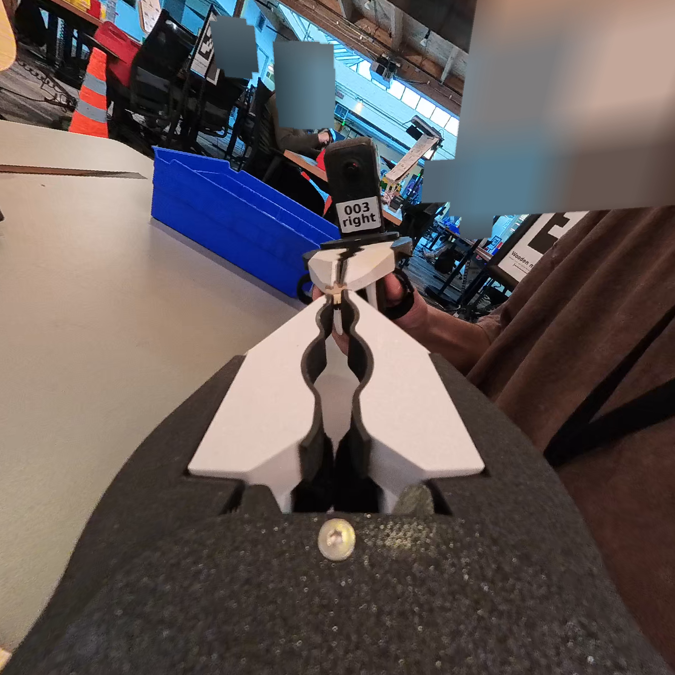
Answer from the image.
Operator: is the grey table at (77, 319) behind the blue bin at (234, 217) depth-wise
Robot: no
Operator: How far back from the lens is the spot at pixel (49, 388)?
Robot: approximately 8.4 in
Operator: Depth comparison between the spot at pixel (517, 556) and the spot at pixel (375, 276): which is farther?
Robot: the spot at pixel (375, 276)
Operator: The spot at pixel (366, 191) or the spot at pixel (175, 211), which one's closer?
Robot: the spot at pixel (366, 191)
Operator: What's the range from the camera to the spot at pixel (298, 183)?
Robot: approximately 87.9 in
